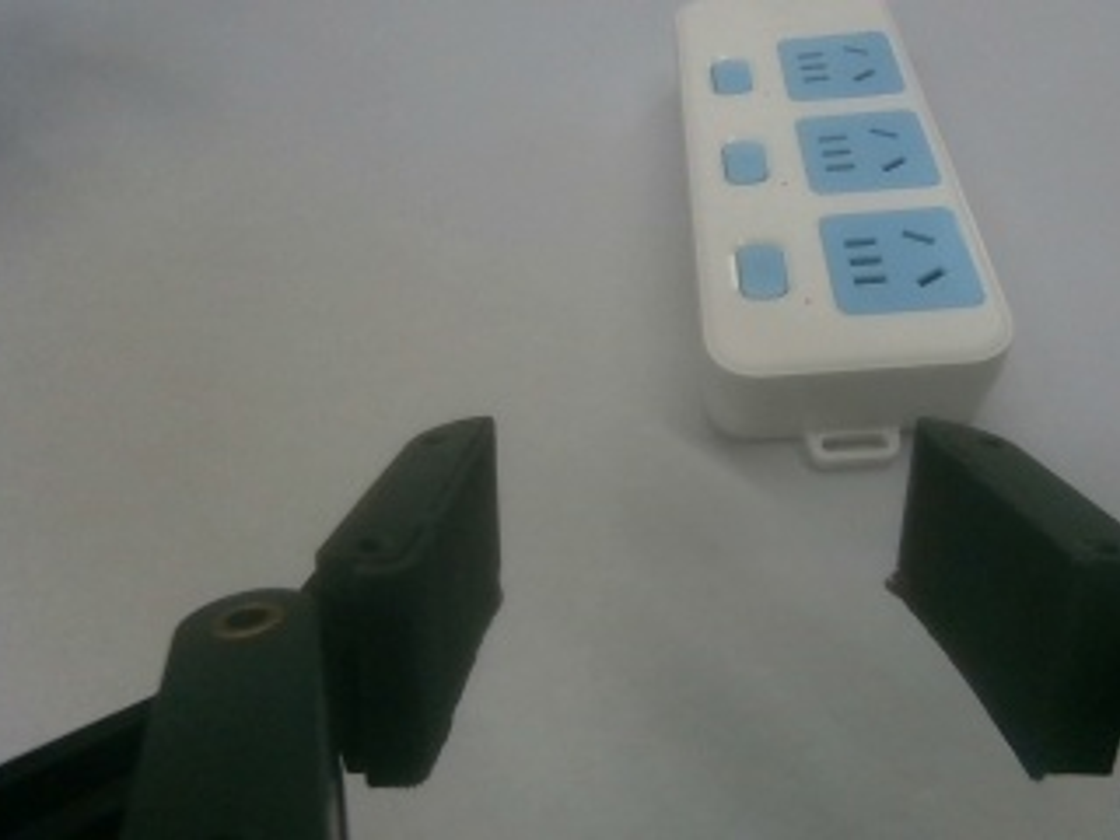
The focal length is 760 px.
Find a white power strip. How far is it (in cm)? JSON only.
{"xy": [852, 295], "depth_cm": 18.0}
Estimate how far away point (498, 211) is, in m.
0.26
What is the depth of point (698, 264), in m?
0.19
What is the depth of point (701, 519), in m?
0.18
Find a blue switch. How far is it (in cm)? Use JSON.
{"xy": [757, 257], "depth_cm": 19.0}
